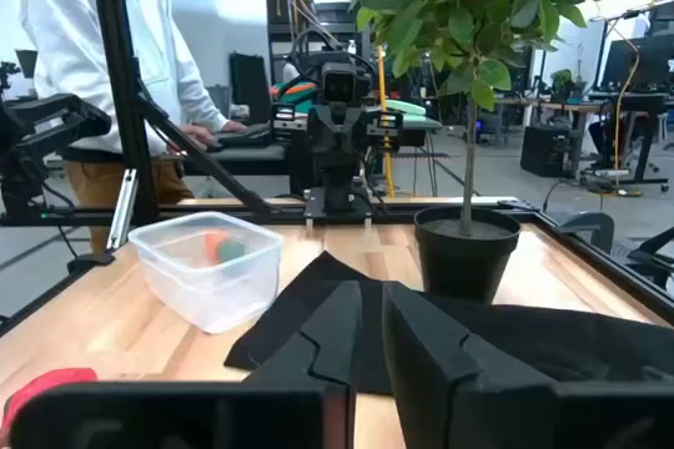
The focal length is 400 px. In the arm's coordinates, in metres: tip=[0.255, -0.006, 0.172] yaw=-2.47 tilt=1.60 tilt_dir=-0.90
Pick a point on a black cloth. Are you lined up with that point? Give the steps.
Black cloth: at (578, 344)
Where the gripper would land if lowered straight down: below the image
Error right in the image: about 0.219 m
Error up in the image: about 0.226 m
Image right, in the arm's axes = (cos(yaw), sin(yaw)) = (cos(-2.47), sin(-2.47)) = (-0.783, -0.622)
Image up, in the arm's axes = (-sin(yaw), cos(yaw)) = (0.622, -0.783)
Move = error right * image right + error up * image up = 0.219 * (-0.783, -0.622) + 0.226 * (0.622, -0.783) = (-0.031, -0.313) m
Goal = tip + move = (0.255, -0.006) + (-0.031, -0.313) = (0.224, -0.319) m
Distance to move = sqrt((-0.031)^2 + (-0.313)^2) = 0.315 m
Lined up (within 0.02 m)? 0.315 >= 0.02, so no
